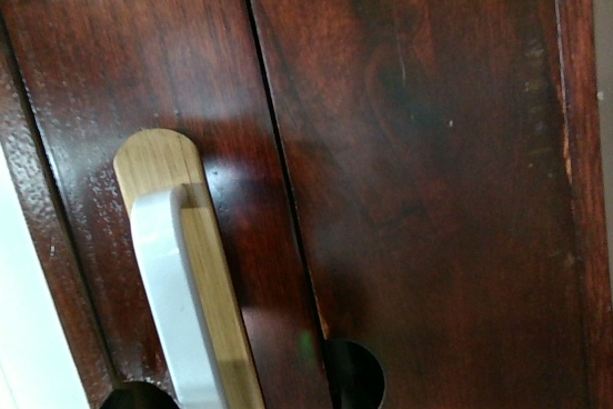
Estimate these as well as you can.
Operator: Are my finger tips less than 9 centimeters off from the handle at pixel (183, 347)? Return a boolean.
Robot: True
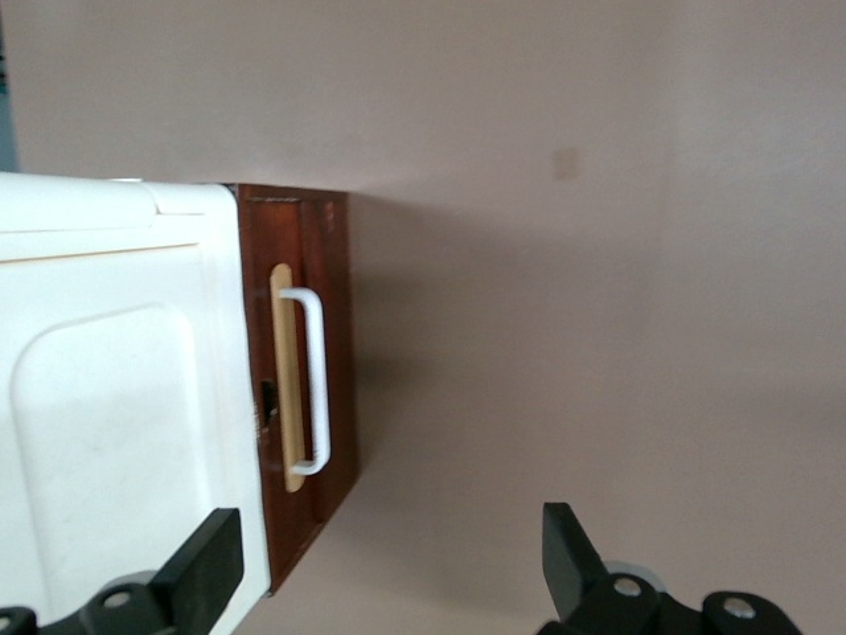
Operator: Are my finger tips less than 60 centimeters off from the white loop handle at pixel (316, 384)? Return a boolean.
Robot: True
